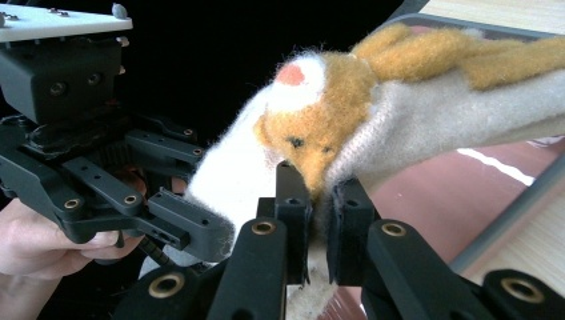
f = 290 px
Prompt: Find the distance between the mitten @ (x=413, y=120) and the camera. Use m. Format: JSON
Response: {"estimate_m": 0.091}

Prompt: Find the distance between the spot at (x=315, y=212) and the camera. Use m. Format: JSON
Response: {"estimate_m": 0.093}

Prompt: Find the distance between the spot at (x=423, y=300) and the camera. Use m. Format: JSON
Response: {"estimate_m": 0.046}

